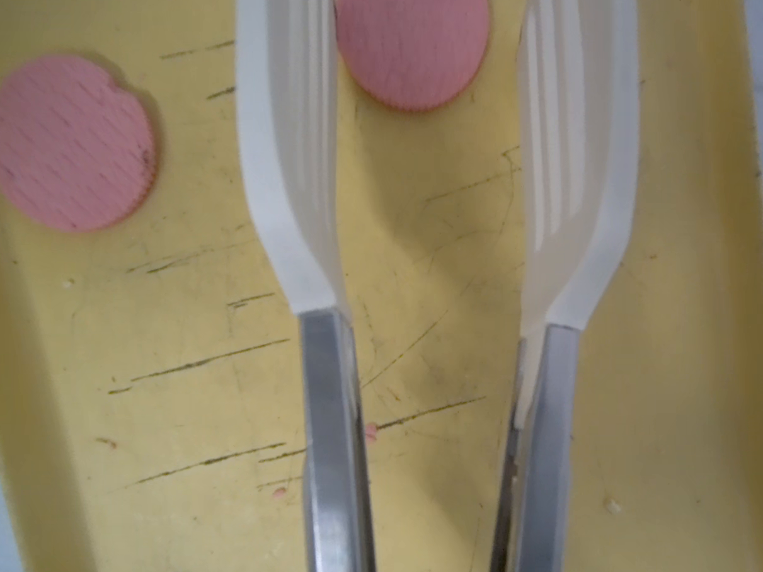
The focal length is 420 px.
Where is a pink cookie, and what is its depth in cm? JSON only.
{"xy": [70, 145], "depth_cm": 11.2}
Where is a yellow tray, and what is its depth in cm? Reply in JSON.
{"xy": [128, 329], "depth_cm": 11.9}
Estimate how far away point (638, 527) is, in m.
0.135
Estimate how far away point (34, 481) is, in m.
0.117
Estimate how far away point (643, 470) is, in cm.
13.3
